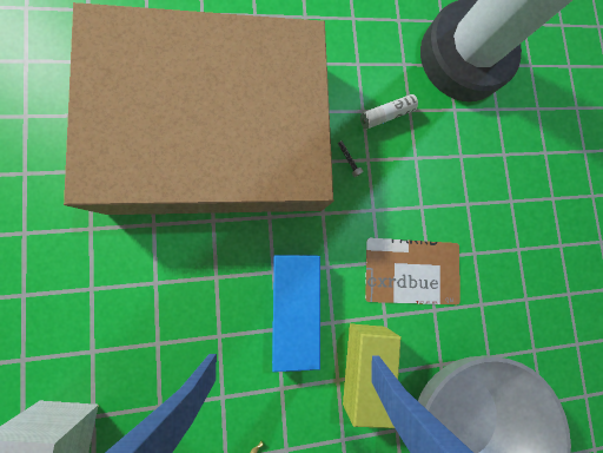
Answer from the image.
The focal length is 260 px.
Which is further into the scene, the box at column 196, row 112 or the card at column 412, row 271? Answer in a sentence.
Comparing the card at column 412, row 271 and the box at column 196, row 112, the more distant object is the card.
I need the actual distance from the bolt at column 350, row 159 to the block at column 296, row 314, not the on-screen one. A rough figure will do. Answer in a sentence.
Going straight from the bolt at column 350, row 159 to the block at column 296, row 314 covers 13 centimeters.
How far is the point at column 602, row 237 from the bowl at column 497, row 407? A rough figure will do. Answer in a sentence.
Going straight from the point at column 602, row 237 to the bowl at column 497, row 407 covers 19 centimeters.
